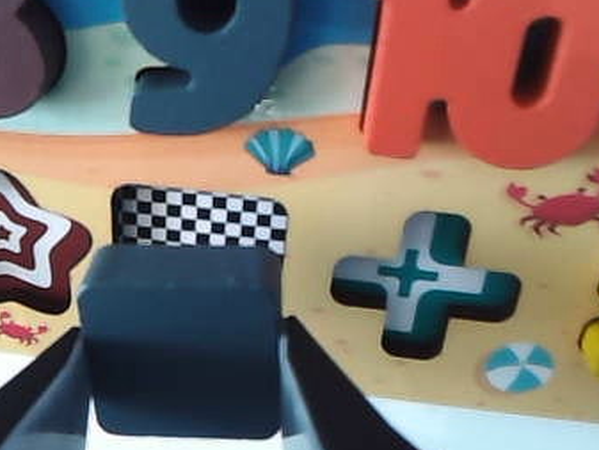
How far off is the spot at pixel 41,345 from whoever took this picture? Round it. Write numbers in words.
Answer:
Seventeen centimetres
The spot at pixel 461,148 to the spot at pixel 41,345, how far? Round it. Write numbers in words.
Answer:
Ten centimetres
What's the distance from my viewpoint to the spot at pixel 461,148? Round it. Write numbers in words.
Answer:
Fifteen centimetres
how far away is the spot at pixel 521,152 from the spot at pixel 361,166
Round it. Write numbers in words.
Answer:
Three centimetres
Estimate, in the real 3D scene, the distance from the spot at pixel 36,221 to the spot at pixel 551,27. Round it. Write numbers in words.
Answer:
Ten centimetres
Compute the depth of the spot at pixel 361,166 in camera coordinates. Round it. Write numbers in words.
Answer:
Fifteen centimetres
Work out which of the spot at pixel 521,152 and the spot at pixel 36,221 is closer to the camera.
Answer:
The spot at pixel 521,152
